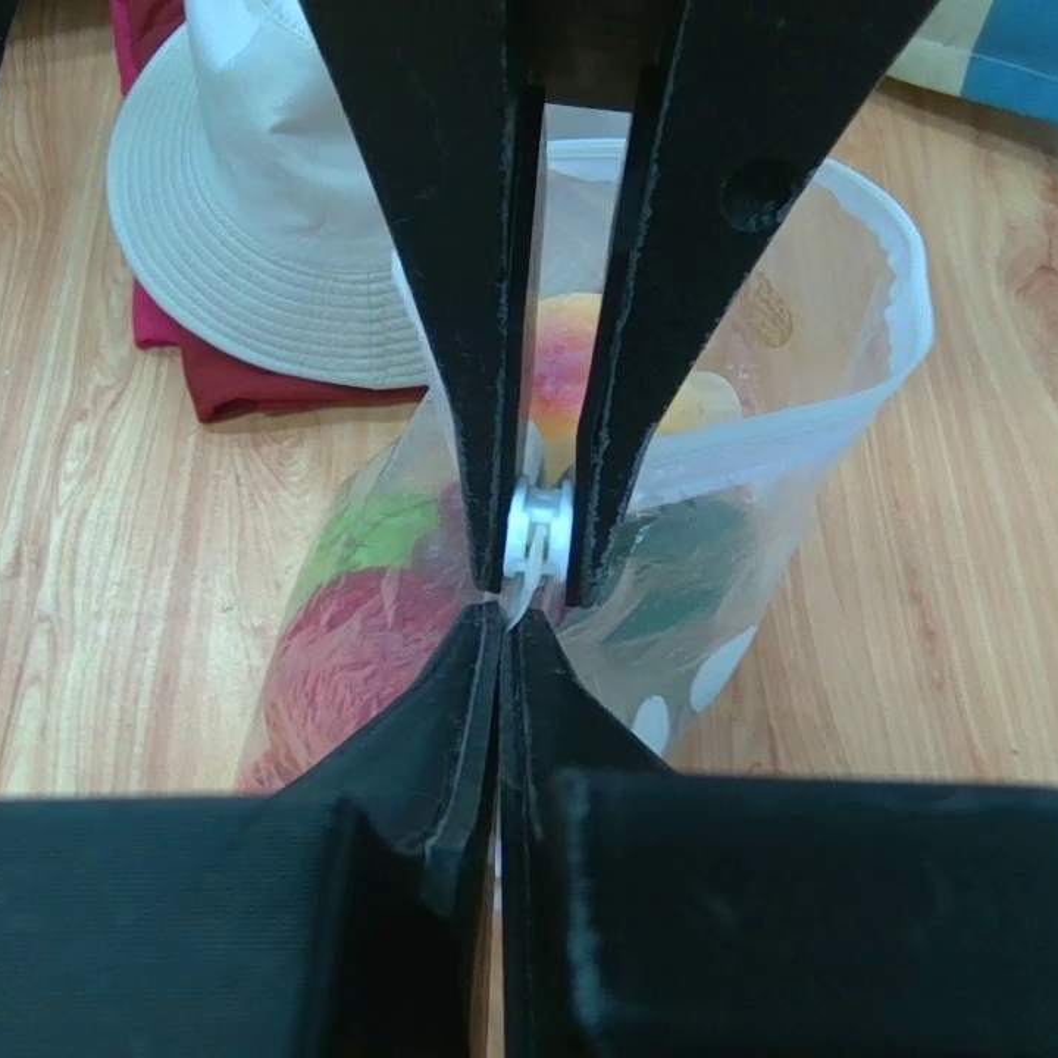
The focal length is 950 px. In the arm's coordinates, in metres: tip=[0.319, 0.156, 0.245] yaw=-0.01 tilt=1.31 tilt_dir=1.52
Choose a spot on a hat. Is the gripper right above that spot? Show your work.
Hat: pixel (244, 203)
Going straight down, the gripper lands at: (409, 818)
Gap right in the image ~ -0.077 m
Gap up in the image ~ 0.218 m
Image right, in the arm's axes = (cos(yaw), sin(yaw)) = (cos(-0.01), sin(-0.01)) = (1.000, -0.010)
Image up, in the arm's axes = (-sin(yaw), cos(yaw)) = (0.010, 1.000)
Move = gap right * image right + gap up * image up = -0.077 * (1.000, -0.010) + 0.218 * (0.010, 1.000) = (-0.075, 0.219) m
Goal = tip + move = (0.319, 0.156) + (-0.075, 0.219) = (0.244, 0.375) m
Distance to move = sqrt((-0.075)**2 + 0.219**2) = 0.231 m
Lined up (within 0.02 m)? 0.231 >= 0.02, so no
